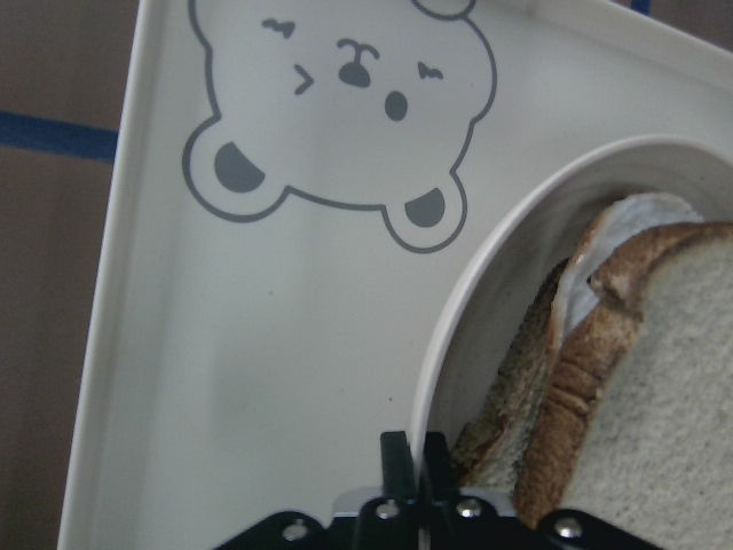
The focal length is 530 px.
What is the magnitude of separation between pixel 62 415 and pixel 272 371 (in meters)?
0.07

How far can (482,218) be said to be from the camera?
0.699 ft

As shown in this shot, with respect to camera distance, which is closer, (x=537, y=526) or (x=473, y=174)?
(x=537, y=526)

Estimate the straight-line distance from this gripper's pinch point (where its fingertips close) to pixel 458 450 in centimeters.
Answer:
2.1

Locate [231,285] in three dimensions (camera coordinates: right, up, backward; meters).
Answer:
(-0.047, -0.003, -0.180)

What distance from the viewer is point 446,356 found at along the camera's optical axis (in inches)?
6.97

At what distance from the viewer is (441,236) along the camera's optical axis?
0.21 metres

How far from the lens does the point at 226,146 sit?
0.18 metres

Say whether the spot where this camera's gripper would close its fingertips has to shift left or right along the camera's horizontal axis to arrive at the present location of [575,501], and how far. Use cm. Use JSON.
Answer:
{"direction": "right", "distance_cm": 4.7}

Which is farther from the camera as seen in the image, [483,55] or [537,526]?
[483,55]

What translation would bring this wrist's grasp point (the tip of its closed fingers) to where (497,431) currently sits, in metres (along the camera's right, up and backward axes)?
(0.028, 0.009, -0.008)

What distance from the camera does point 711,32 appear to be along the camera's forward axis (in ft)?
0.83

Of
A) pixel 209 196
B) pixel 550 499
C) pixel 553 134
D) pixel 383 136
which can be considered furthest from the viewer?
pixel 553 134

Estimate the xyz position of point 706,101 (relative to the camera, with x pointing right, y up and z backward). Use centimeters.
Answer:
(15.9, 8.3, -25.1)

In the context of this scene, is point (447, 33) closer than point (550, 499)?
No

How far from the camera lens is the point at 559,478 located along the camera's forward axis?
0.15 metres

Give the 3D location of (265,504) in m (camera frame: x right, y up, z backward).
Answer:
(-0.036, -0.079, -0.185)

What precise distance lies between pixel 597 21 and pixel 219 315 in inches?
7.58

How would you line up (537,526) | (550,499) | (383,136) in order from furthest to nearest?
(383,136) → (550,499) → (537,526)

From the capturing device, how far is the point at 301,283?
18.8 cm

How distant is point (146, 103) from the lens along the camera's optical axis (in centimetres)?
16.8

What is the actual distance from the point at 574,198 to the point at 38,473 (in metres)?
0.19

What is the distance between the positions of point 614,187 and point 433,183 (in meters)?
0.06

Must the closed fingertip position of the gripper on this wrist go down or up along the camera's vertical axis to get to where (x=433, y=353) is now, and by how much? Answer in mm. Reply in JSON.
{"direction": "up", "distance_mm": 33}

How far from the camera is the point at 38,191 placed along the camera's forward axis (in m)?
0.16

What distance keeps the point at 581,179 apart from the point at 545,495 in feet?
0.32

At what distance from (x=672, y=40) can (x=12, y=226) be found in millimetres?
265
